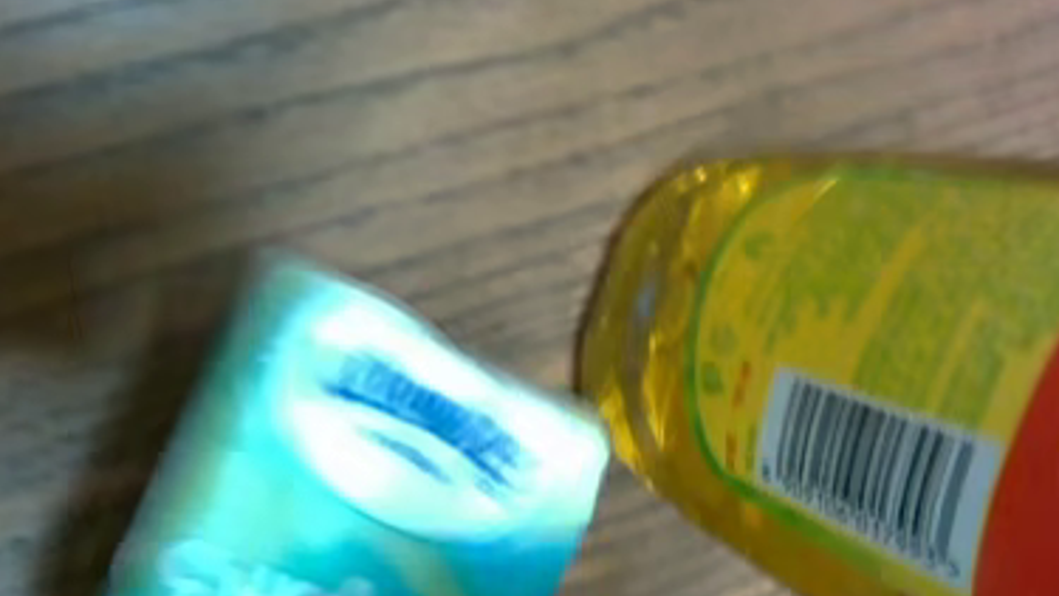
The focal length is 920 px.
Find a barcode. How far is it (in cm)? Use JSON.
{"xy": [871, 464], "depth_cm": 10.4}
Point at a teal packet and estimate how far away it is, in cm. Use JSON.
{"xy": [351, 549], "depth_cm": 11.7}
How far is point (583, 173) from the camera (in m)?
0.152
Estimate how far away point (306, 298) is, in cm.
11.6
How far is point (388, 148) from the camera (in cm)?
13.8
